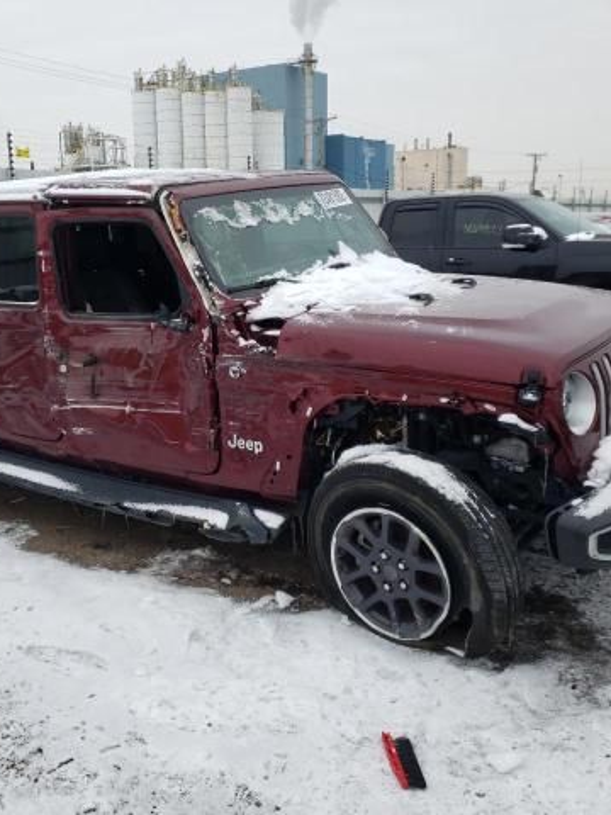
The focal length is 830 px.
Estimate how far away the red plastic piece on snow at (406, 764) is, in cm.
278.4
